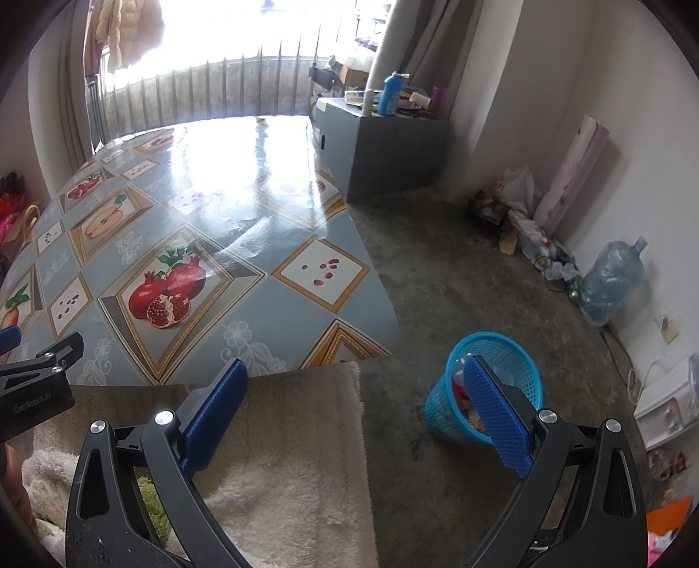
farther from camera (the surface at column 413, row 471 vs the surface at column 529, row 111) = the surface at column 529, row 111
lens-to-surface at column 206, row 293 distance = 181mm
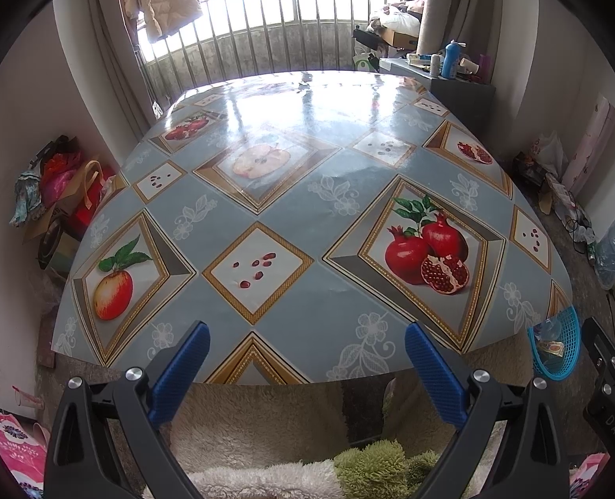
farther from camera (the surface at column 239, row 59 vs the surface at column 175, row 202) = the surface at column 239, row 59
lens-to-surface at column 472, row 377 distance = 60mm
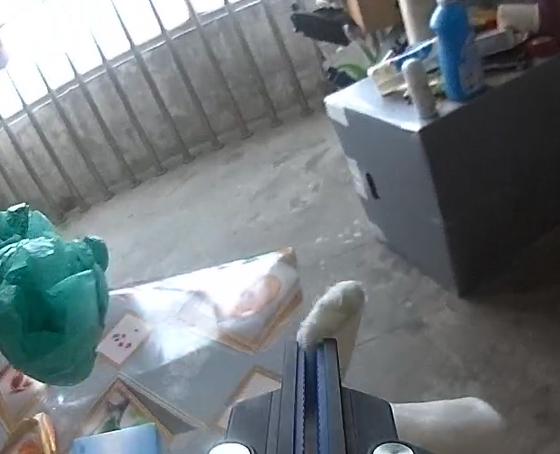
farther from camera (the surface at column 98, row 161 vs the surface at column 324, row 144) = the surface at column 98, row 161
lens-to-surface at column 313, row 141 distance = 1966mm
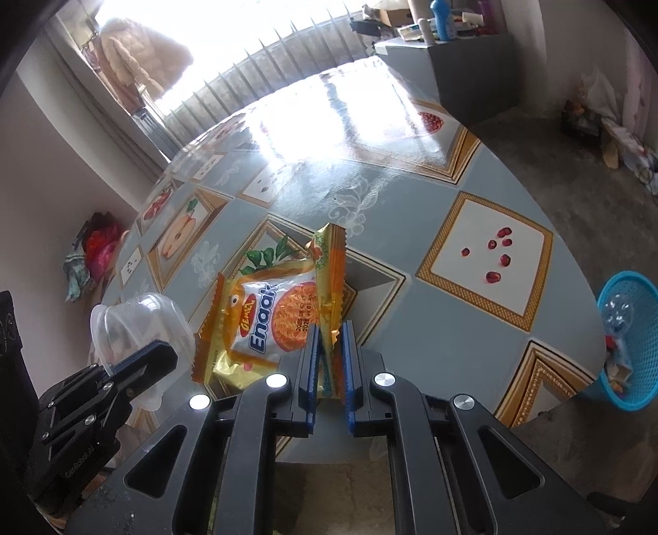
farther from camera (the surface at column 537, row 154 vs the surface at column 392, row 419) = the surface at column 537, row 154
lens-to-surface at column 376, row 322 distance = 112mm
